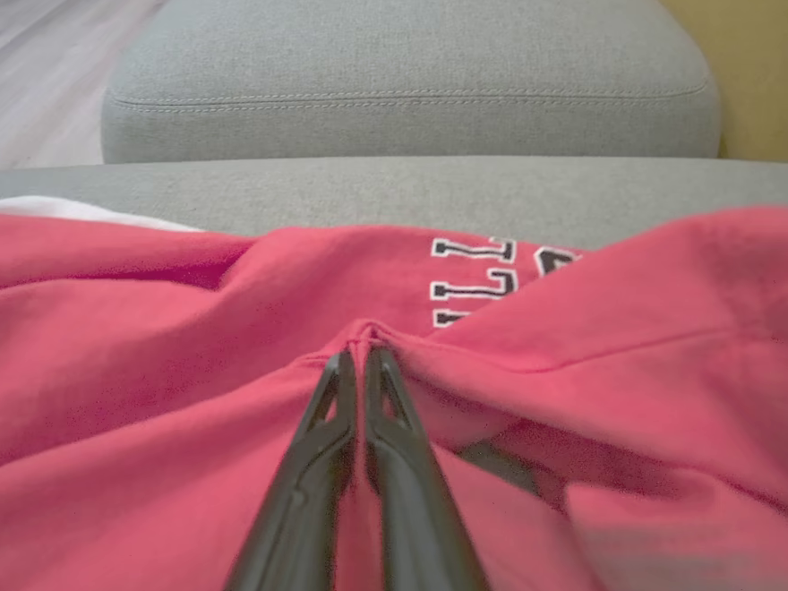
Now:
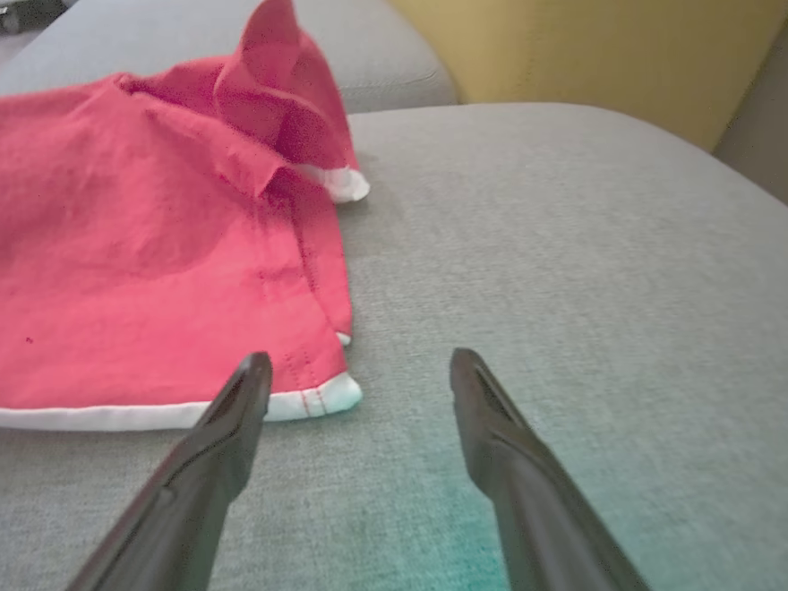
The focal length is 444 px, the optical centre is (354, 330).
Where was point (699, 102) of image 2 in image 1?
out of view
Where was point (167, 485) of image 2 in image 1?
on the gripper
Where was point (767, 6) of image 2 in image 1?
out of view
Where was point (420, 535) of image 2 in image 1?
out of view
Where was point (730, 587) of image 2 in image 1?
out of view
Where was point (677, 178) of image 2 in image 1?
out of view
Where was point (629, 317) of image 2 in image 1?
out of view
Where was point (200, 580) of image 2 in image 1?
on the gripper
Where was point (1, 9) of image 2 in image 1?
out of view
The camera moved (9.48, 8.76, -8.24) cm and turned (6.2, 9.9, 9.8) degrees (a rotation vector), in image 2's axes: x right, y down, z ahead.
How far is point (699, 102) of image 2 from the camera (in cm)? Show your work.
Same point in image 1: out of view, so can't triangulate
Estimated depth ≈ 47.2 cm
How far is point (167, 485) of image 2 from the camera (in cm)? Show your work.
Same point in image 1: it moves with the camera, so can't triangulate
Estimated depth ≈ 7.2 cm
